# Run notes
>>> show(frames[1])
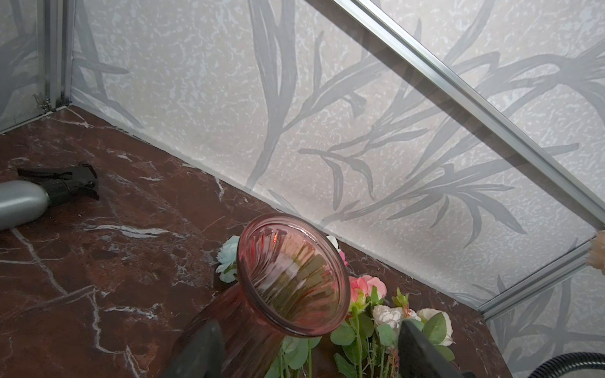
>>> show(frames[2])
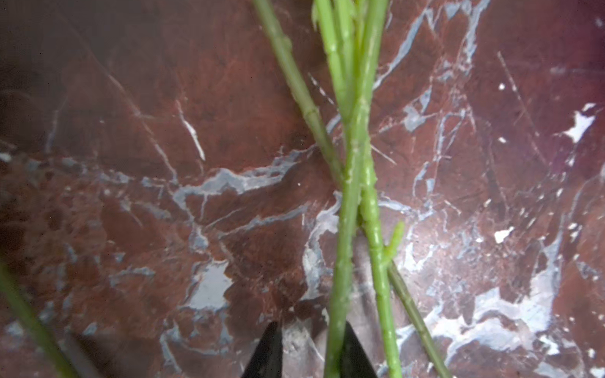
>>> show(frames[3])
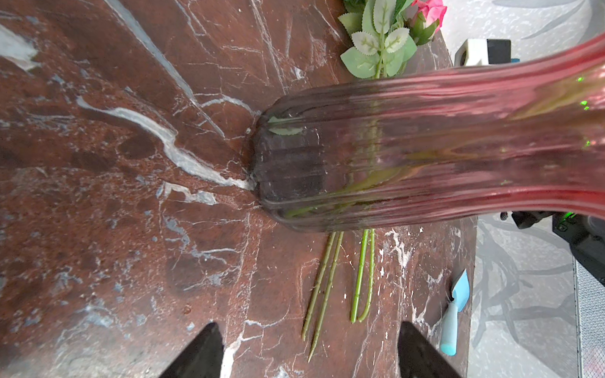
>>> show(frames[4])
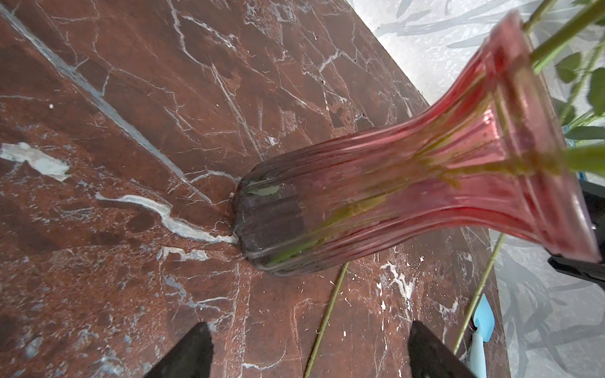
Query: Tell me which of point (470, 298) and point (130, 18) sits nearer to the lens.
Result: Point (130, 18).
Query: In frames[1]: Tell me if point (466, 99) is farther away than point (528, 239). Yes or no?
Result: no
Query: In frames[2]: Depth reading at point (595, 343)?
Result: The camera is 11.4 cm from point (595, 343).
